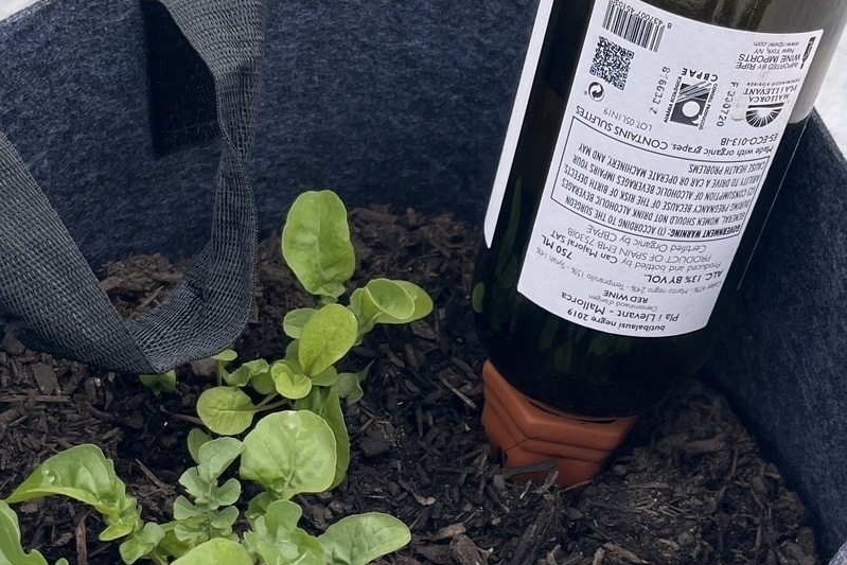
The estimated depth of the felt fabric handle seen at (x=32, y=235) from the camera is 0.560 meters.
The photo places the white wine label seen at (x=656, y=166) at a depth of 0.565 meters.
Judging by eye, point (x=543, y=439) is 0.666 meters from the camera.
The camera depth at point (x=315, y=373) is 0.644 meters.
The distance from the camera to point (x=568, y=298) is 0.608 meters.
